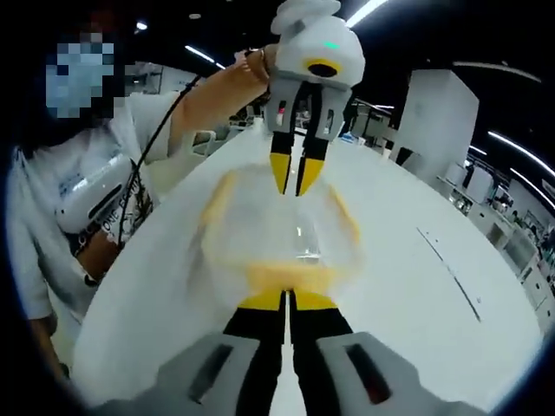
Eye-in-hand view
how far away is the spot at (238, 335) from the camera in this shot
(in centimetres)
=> About 6.0 centimetres.
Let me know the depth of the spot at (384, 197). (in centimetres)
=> About 53.2 centimetres.
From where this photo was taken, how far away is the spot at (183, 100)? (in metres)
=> About 0.257 metres.
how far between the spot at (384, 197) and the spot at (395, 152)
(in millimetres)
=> About 3173 millimetres.
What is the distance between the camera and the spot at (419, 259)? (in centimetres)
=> About 28.1 centimetres.
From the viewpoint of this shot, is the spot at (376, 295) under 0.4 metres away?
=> Yes.
